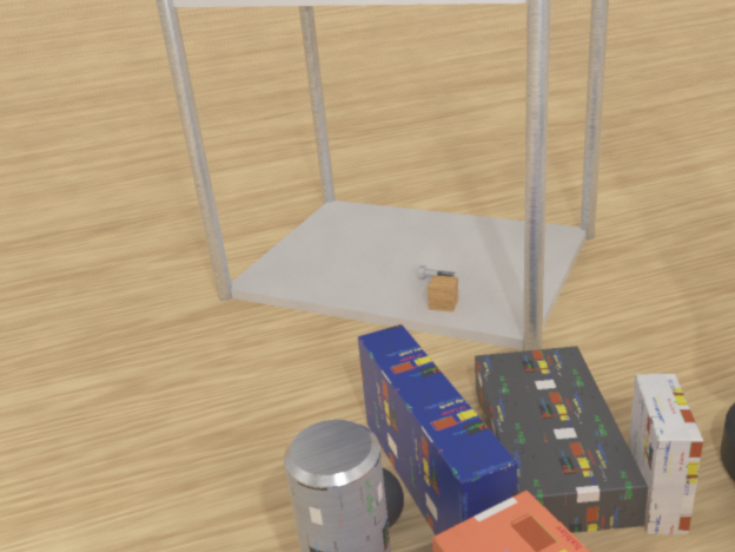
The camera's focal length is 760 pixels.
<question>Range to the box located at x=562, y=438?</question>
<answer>Approximately 21.5 inches.</answer>
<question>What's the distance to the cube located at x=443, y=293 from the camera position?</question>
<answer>I'd estimate 29.6 inches.</answer>
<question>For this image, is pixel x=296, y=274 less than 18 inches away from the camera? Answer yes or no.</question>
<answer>no</answer>
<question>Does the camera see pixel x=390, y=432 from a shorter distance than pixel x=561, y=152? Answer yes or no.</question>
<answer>yes</answer>
